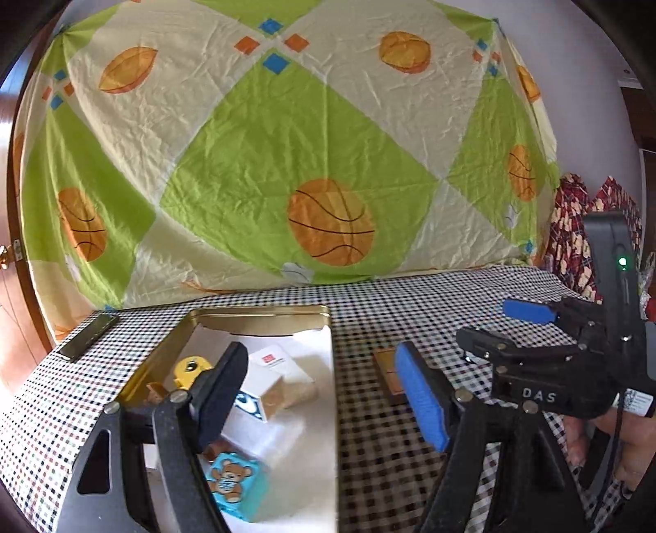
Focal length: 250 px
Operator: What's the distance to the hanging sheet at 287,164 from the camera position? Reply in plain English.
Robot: Looking through the camera, the hanging sheet at 287,164 is about 0.381 m away.
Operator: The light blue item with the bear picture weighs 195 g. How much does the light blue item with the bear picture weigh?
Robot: The light blue item with the bear picture weighs 195 g.
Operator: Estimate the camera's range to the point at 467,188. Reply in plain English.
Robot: The camera is separated from the point at 467,188 by 0.455 m.
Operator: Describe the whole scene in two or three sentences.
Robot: A table with a checked cloth holds a gold-rimmed tray containing several small items, including a yellow object, white boxes and a light blue item with a bear picture. Black gripper parts, some with blue pads, reach in from the bottom and right, and a person's hand is visible at the right. Behind the table hangs a green and white sheet printed with sports balls.
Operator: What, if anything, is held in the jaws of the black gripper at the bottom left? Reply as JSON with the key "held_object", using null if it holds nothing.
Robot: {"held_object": null}
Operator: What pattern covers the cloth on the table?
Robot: Black-and-white checks
